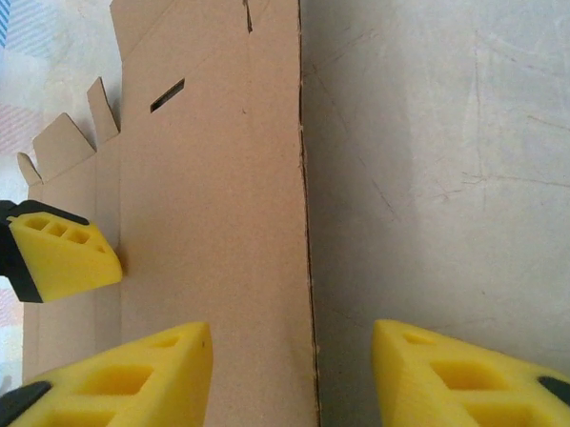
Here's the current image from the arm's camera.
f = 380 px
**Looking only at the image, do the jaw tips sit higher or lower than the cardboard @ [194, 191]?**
Lower

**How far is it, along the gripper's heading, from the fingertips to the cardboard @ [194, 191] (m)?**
0.086 metres

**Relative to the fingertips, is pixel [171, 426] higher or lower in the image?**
Lower

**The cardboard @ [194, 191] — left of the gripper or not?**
Yes

